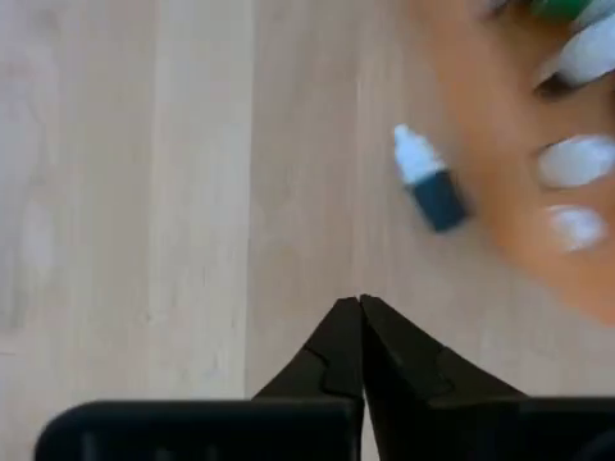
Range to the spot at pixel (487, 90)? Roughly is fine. Roughly 183 mm.
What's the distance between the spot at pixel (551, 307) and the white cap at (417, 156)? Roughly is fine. Roughly 91 mm.
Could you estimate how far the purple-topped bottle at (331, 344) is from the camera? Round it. Purple-topped bottle not visible.
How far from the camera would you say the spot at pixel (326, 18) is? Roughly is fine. Roughly 189 mm.
